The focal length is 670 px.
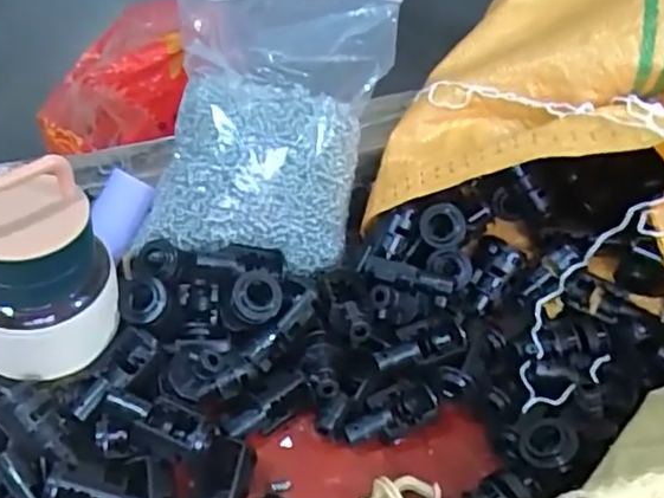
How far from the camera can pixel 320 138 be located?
0.401 metres

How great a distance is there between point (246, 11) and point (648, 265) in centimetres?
28.7

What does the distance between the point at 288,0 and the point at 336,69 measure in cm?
5.6

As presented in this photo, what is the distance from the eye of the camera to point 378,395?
37.3 centimetres

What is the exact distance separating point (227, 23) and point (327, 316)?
0.637 feet

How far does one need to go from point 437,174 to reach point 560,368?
125 mm

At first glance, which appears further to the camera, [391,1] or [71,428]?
[391,1]

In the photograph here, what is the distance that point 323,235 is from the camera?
0.418 meters

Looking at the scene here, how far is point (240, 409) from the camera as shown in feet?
1.160

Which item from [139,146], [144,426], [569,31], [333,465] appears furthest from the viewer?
[139,146]

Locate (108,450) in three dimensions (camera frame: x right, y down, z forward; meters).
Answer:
(-0.110, 0.098, 0.325)

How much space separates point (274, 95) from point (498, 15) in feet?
0.568

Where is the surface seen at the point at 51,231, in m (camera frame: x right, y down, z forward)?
(-0.132, -0.008, 0.303)

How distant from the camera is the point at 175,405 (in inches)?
13.10

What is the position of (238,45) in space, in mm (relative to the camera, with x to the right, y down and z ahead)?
(-63, -137, 434)

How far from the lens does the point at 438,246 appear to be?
16.36 inches

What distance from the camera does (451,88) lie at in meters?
0.431

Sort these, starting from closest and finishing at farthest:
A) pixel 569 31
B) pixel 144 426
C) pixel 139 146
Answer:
pixel 144 426, pixel 569 31, pixel 139 146

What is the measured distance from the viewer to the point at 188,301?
1.282 ft

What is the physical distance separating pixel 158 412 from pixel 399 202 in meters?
0.189

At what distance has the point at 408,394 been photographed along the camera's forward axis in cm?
37.8

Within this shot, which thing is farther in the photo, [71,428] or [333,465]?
[333,465]
